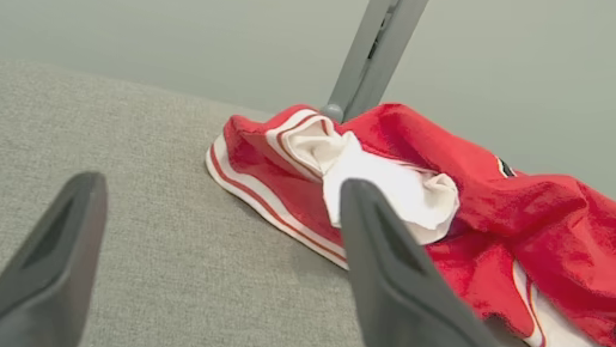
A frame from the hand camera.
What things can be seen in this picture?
Red and white clothing, grey surface, metal post, gripper fingers
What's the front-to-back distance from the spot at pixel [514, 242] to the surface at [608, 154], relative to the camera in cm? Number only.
67.1
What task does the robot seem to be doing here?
Probably picking up or folding clothing
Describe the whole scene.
A crumpled red and white piece of clothing with striped trim lies on a grey, fabric-like surface. Two dark gripper fingers reach in from the bottom of the view. Behind the cloth, a grey metal post stands against a plain pale background.
